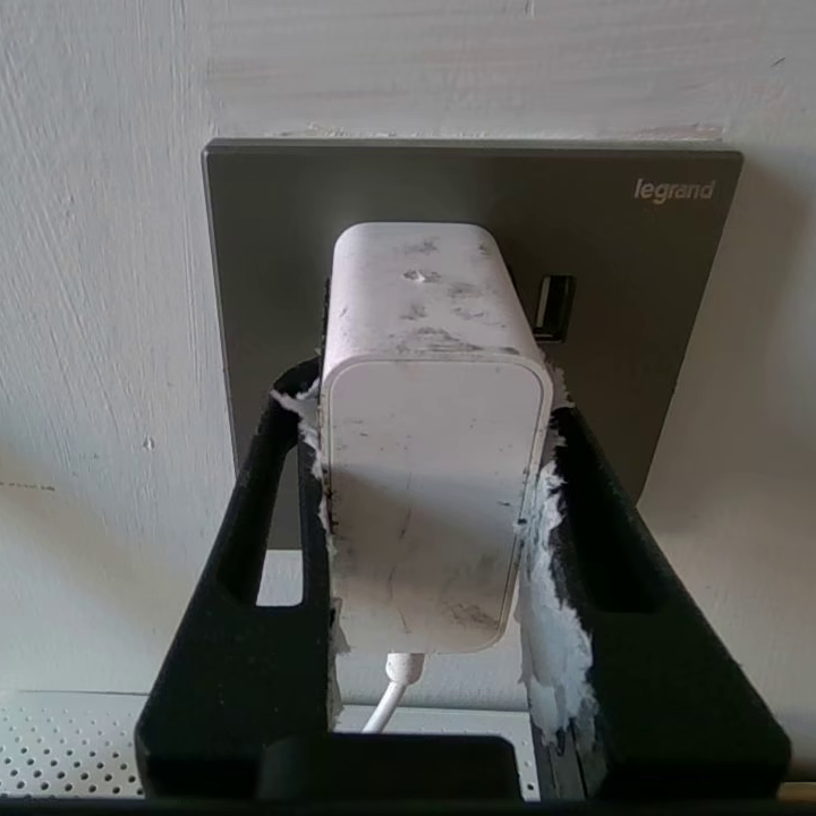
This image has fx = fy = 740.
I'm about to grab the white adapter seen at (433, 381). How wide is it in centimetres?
around 3.0 cm
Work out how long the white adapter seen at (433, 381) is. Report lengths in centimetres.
around 7.2 cm
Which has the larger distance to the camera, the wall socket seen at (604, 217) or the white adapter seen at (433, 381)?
the wall socket
